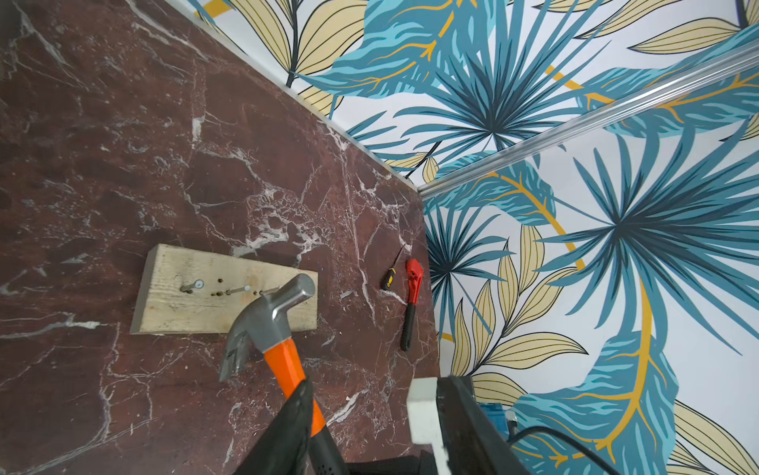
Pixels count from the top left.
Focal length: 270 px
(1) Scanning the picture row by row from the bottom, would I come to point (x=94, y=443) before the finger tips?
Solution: yes
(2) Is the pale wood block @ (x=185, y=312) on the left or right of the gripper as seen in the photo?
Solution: left
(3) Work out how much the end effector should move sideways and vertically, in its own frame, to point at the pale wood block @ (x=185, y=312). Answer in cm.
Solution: 19.6 to the left / 9.8 down
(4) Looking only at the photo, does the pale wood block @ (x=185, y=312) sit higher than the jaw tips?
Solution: yes
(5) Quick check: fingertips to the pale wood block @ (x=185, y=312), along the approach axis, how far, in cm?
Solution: 14.6
